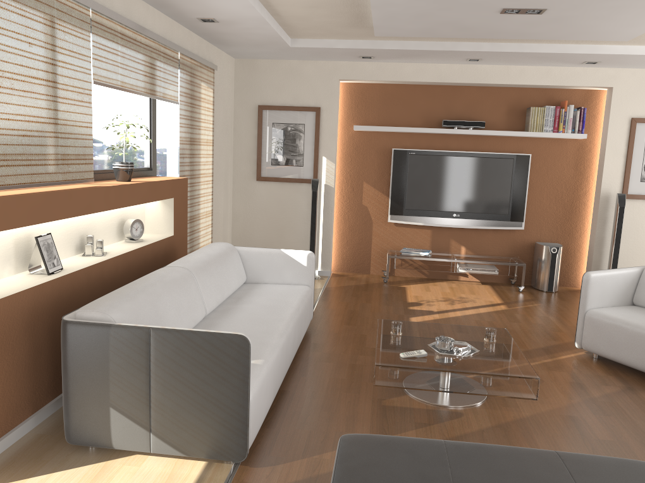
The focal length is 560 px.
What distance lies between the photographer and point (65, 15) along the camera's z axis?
312 cm

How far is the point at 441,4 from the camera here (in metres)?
3.86

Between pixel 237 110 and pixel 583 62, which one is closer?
pixel 583 62

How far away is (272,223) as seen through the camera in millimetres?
6771

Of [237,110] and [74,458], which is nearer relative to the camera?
[74,458]

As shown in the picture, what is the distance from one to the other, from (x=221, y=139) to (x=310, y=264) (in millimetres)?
2312

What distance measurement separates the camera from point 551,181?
21.5 feet

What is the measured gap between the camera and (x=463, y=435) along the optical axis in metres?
3.01

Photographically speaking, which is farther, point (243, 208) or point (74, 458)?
point (243, 208)

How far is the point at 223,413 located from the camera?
2.53m

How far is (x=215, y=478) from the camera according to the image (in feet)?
8.25

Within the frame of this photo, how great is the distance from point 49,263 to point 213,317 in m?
1.04

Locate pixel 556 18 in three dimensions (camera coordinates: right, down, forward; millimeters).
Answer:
(1710, -1634, 4101)

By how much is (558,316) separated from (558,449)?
2.78m

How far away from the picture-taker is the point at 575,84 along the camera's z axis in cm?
614

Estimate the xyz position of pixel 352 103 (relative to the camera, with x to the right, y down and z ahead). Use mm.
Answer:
(358, -1653, 6692)

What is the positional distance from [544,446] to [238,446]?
1589mm

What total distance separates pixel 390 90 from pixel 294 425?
4.64 m

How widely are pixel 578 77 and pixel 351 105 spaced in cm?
253

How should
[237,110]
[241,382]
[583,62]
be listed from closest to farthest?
1. [241,382]
2. [583,62]
3. [237,110]

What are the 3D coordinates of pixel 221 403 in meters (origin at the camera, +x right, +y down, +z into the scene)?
(-0.46, 0.73, 2.52)

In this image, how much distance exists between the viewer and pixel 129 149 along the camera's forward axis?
4577 mm

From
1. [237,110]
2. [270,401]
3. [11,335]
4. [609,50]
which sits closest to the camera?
[11,335]
